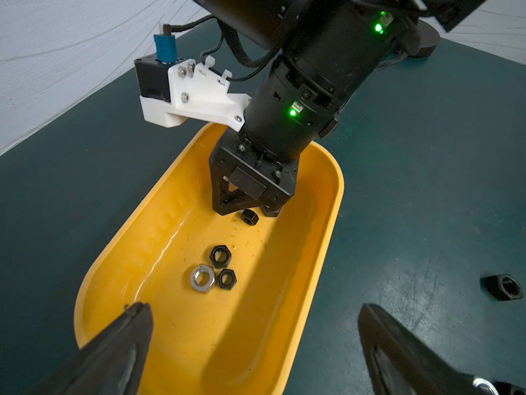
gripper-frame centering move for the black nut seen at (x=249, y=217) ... 7 millimeters to the left, then 49 millimeters down
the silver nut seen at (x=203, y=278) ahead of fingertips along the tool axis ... 102 millimeters
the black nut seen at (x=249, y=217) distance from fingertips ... 156 millimeters
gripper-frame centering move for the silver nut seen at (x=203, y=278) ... 54 millimeters to the left, then 90 millimeters down
